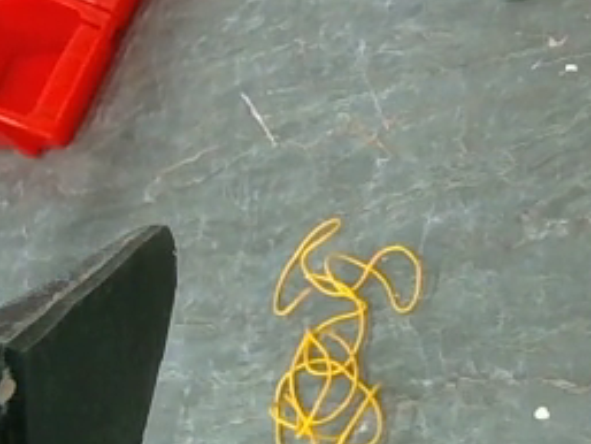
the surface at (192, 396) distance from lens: 0.556 meters
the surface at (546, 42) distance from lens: 0.524 meters
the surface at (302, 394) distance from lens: 0.510 meters
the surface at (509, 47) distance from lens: 0.539 meters
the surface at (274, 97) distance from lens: 0.641 meters
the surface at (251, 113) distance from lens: 0.647 meters
